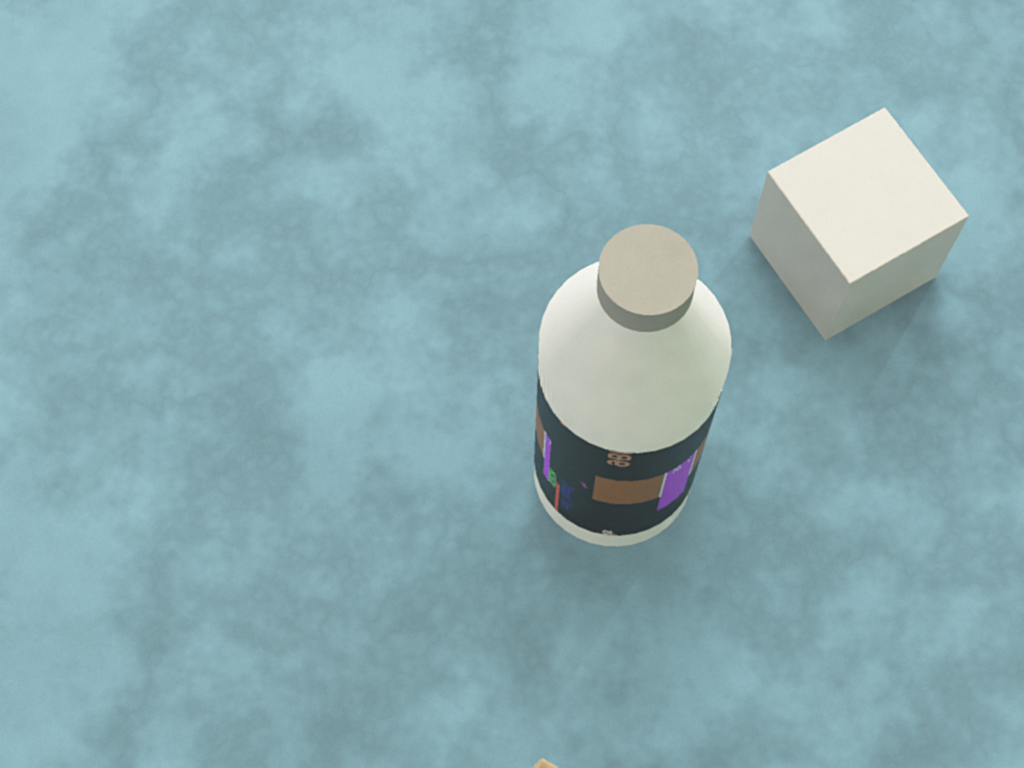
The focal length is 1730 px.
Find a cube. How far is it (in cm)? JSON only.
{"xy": [856, 223], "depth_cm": 67.2}
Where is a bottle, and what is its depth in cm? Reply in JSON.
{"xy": [627, 388], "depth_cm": 54.8}
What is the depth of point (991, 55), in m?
0.765
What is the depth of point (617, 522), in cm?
65.3
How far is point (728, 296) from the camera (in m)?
0.723
